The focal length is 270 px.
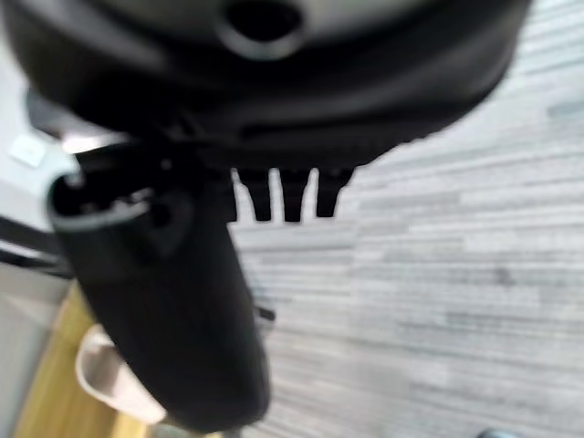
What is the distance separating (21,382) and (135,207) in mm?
628

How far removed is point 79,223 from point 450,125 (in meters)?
0.081

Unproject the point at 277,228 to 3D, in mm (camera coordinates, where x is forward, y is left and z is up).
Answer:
(773, 33, -2)

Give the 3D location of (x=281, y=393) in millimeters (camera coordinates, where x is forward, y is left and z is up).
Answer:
(594, 17, -362)

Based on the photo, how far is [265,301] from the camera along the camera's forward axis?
2.309 ft

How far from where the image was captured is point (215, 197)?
0.244 feet

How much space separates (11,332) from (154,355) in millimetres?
586

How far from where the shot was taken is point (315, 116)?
0.163 feet

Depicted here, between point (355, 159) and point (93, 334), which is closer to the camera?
point (355, 159)

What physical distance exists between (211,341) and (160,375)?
0.069 feet

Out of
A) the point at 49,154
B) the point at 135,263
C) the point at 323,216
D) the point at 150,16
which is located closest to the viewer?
the point at 150,16

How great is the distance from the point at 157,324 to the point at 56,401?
23.16 inches

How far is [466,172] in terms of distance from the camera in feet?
1.846

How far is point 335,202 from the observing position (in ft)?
0.400

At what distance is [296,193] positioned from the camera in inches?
4.55

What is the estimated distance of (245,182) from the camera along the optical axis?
9.6 centimetres

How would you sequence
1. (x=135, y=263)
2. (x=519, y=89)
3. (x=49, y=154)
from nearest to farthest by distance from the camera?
(x=135, y=263) < (x=519, y=89) < (x=49, y=154)

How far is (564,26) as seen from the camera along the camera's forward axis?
54.8 centimetres

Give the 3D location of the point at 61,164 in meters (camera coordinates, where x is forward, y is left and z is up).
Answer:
(0.973, 0.815, 0.226)

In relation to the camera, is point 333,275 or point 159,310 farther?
point 333,275

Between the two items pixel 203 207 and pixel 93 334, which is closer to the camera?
pixel 203 207

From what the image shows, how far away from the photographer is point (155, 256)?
0.064 metres

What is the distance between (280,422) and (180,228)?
2.138 feet
